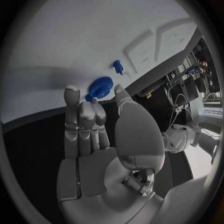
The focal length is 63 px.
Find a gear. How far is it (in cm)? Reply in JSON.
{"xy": [100, 87], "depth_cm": 12.8}
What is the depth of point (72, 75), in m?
0.075
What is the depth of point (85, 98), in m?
0.154
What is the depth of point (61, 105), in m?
0.127
